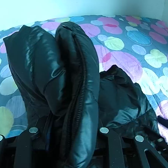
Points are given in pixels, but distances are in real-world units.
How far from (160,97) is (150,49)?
287 mm

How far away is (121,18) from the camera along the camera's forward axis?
27.86 inches

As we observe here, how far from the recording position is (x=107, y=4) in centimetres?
68.7

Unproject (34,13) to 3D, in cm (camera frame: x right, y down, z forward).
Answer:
(-32.5, -47.9, 62.7)

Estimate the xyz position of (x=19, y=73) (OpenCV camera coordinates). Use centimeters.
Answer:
(-7.1, -1.2, 11.6)

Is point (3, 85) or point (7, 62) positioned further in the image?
point (7, 62)

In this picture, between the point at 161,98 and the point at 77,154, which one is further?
the point at 161,98

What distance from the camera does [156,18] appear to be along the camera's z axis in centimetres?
81.5

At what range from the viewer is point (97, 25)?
616mm

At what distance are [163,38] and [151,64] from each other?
13.80 inches

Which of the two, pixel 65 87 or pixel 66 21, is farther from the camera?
pixel 66 21

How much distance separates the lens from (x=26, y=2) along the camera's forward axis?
1.812ft

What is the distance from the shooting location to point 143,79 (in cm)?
38.5

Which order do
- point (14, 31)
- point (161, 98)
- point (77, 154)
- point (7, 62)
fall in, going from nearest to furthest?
point (77, 154)
point (161, 98)
point (7, 62)
point (14, 31)

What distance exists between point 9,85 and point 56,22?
19.22 inches

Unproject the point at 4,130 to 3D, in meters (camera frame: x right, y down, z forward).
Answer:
(-0.214, 0.134, 0.249)

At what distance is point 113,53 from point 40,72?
41.9cm

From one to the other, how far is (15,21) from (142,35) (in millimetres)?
834

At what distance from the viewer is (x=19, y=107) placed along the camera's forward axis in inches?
11.98

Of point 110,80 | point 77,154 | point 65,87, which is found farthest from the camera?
point 110,80

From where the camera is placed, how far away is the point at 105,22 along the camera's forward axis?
2.135ft

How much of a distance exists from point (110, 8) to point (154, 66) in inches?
22.29

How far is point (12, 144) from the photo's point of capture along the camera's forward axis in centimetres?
5.7
